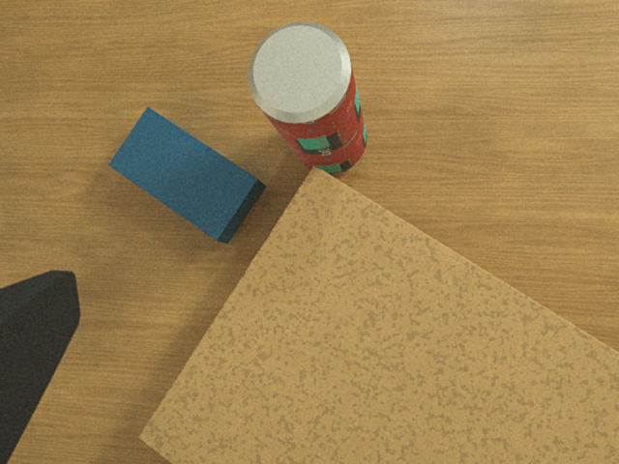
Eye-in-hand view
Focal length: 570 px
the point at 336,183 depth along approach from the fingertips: 25.9 centimeters
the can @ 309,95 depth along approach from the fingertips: 20.0 centimeters
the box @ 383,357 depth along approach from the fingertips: 20.0 centimeters
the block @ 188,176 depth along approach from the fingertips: 29.6 centimeters
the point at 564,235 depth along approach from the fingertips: 26.6 centimeters
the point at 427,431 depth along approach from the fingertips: 17.5 centimeters
